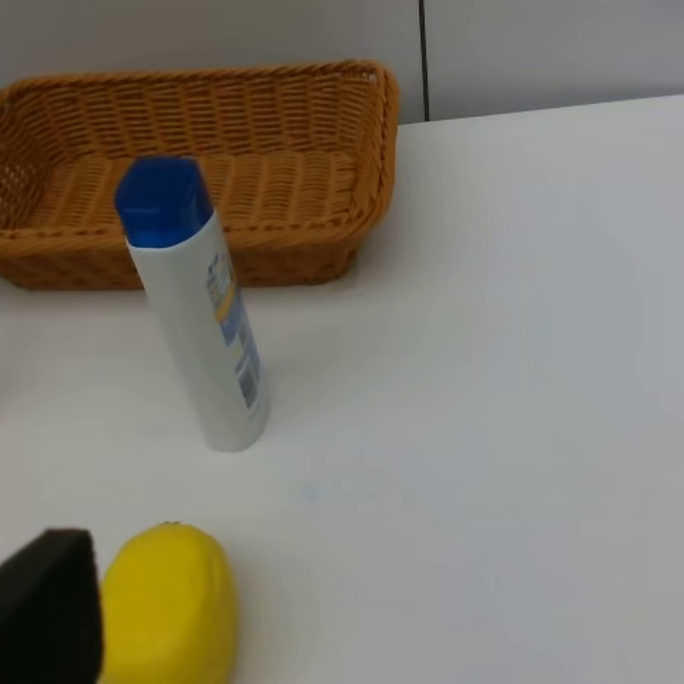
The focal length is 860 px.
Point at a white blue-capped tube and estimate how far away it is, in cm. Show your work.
Location: (200, 314)
Endpoints: (156, 315), (239, 288)
Apparent size = sqrt((239 - 156)**2 + (315 - 288)**2) = 87 px
Actual size ~ 4.2 cm
Distance = focal length * actual size / apparent size = 860 * 4.2 / 87 = 41.5 cm
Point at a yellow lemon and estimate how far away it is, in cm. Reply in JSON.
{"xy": [171, 604], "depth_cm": 35.7}
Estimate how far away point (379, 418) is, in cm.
47.8
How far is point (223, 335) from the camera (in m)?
0.41
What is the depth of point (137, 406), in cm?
50.3
